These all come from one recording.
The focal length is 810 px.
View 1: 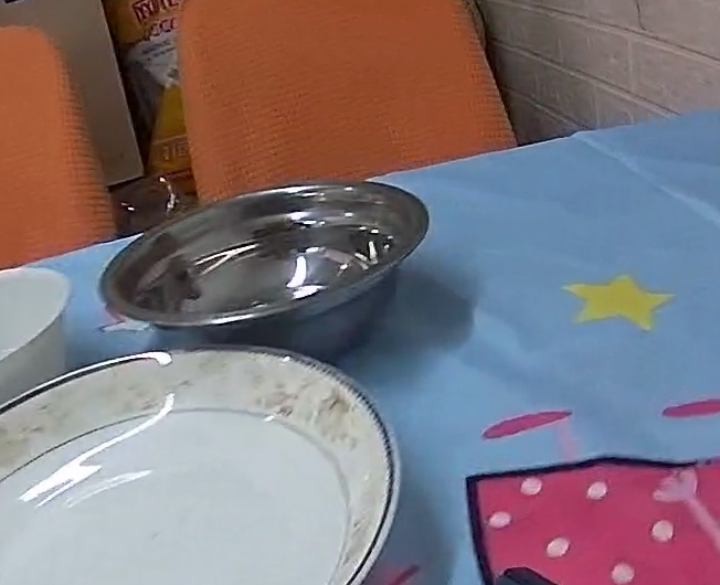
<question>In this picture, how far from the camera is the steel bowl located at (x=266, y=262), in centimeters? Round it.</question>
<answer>39 cm.</answer>
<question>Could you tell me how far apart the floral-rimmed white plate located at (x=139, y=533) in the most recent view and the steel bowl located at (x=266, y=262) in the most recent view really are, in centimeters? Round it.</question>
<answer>16 cm.</answer>
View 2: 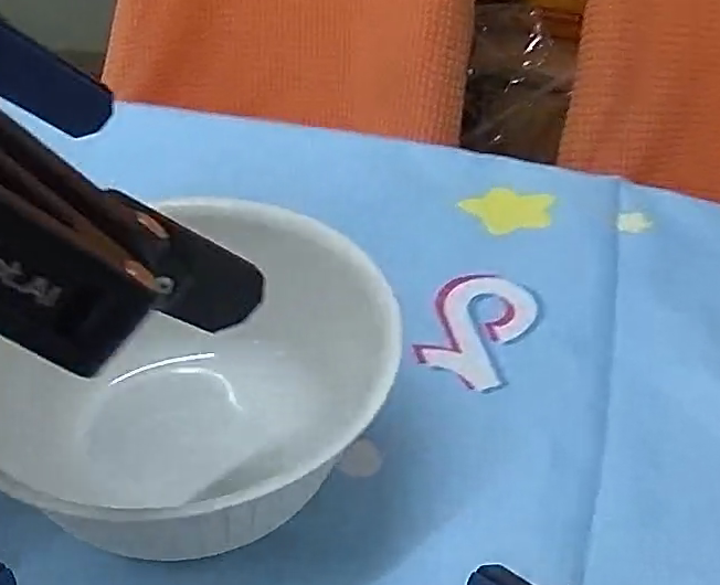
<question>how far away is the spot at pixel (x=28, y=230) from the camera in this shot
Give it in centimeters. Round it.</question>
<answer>11 cm.</answer>
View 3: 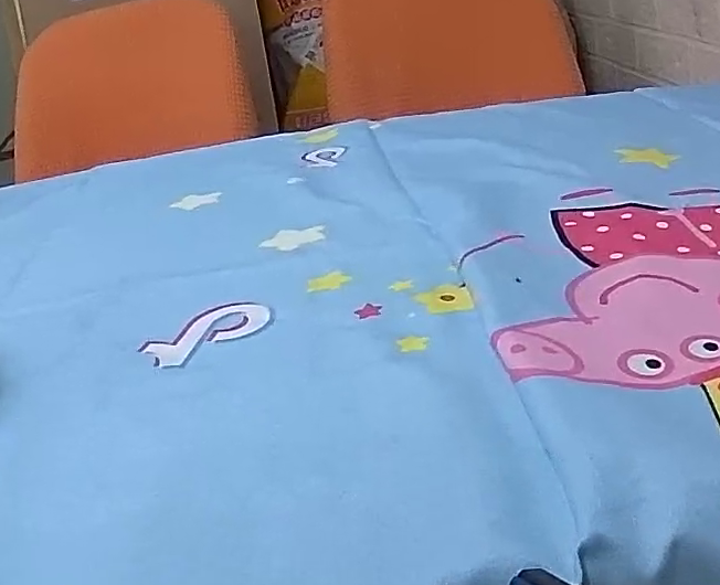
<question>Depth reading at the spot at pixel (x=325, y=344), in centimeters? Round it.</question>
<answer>33 cm.</answer>
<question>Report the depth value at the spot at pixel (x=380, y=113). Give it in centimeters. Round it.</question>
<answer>113 cm.</answer>
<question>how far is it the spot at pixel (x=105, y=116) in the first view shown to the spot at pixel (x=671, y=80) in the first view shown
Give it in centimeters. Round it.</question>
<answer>77 cm.</answer>
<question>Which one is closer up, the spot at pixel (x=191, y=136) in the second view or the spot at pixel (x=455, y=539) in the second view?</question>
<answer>The spot at pixel (x=455, y=539) in the second view.</answer>
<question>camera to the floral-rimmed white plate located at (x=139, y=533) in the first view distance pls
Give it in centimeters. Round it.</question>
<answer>25 cm.</answer>
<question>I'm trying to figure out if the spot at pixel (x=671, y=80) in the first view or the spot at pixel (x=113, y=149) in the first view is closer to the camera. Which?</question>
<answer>The spot at pixel (x=671, y=80) in the first view.</answer>
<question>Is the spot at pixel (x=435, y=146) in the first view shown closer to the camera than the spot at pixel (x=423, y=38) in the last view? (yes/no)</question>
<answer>Yes.</answer>
